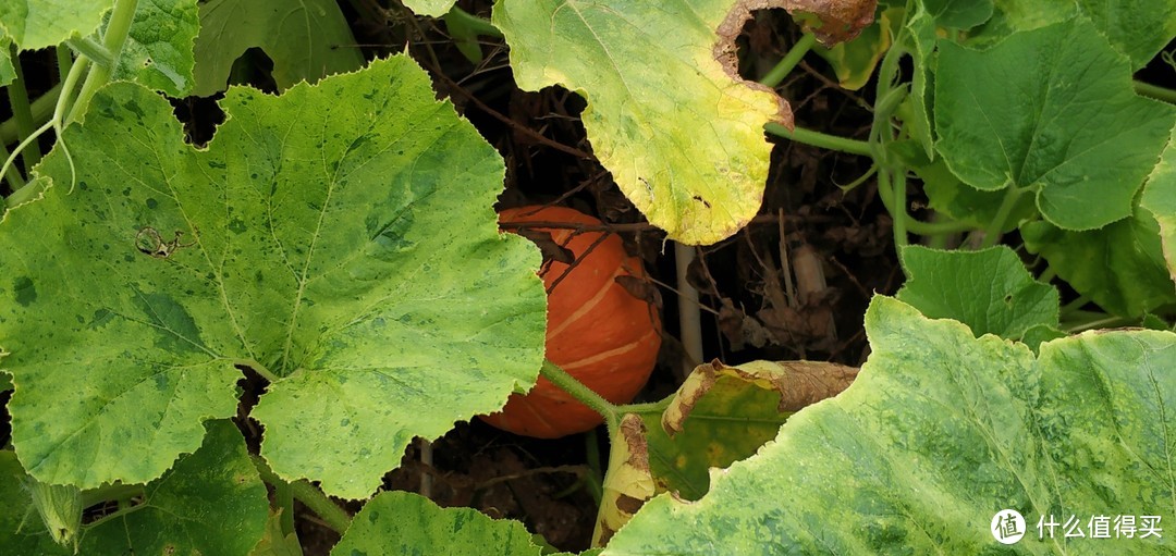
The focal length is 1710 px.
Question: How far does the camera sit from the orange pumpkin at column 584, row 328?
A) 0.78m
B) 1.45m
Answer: B) 1.45m

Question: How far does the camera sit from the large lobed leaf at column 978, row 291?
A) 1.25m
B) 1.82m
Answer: A) 1.25m

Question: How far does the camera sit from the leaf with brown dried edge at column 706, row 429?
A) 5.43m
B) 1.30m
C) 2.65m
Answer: B) 1.30m

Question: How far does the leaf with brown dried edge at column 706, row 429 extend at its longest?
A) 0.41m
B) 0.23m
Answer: B) 0.23m

